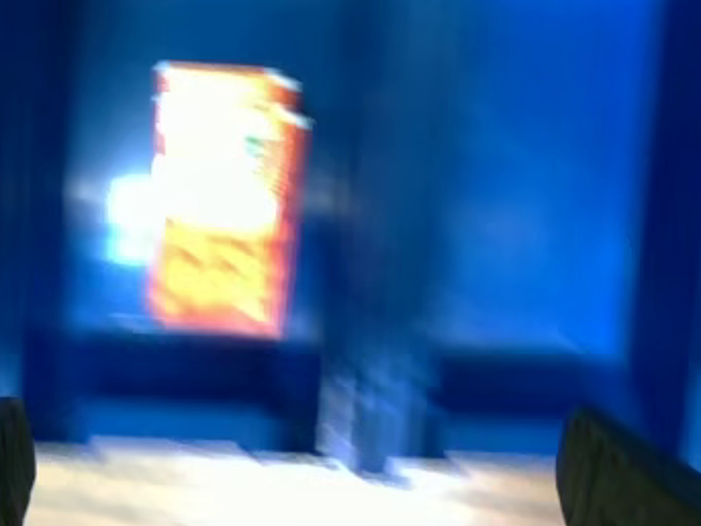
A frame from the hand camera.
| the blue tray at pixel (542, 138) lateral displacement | 0.08 m to the right |
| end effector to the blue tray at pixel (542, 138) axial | 0.14 m |
